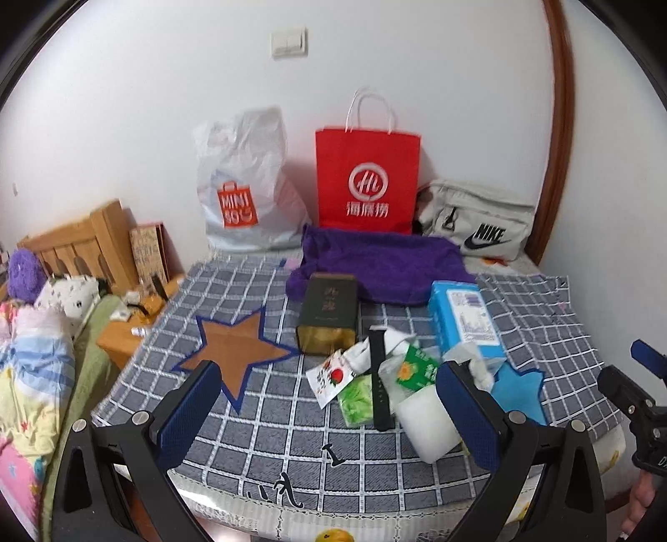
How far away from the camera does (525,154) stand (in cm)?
52.0

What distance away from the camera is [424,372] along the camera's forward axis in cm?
28.7

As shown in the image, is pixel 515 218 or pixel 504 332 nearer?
pixel 504 332

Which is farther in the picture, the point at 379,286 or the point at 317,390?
the point at 379,286

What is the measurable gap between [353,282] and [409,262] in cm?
19.6

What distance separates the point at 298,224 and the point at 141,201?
0.615 metres

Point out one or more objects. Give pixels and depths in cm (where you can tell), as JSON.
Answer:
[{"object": "wooden headboard", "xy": [79, 246]}, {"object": "light switch", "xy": [289, 42]}, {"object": "white Miniso bag", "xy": [246, 188], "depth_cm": 46.1}, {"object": "grey checked cloth", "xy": [267, 417], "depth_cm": 28.2}, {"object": "dark green box", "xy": [327, 313], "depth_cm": 34.4}, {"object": "black strap", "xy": [380, 375], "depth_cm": 28.3}]

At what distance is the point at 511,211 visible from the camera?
524 millimetres

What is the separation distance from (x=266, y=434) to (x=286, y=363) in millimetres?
110

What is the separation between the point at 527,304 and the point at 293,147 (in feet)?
2.240

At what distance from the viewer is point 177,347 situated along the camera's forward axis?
0.354 m

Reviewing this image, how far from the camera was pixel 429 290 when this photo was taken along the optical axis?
42.5 centimetres

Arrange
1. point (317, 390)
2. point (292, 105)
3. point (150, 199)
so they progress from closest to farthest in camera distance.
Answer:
1. point (317, 390)
2. point (292, 105)
3. point (150, 199)

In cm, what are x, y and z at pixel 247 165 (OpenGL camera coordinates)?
(-15.9, 24.1, -43.9)

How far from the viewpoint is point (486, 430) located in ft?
0.205

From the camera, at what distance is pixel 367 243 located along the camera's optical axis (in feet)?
1.949

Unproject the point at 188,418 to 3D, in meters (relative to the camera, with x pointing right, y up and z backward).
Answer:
(-0.050, -0.045, -0.072)

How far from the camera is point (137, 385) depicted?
289mm
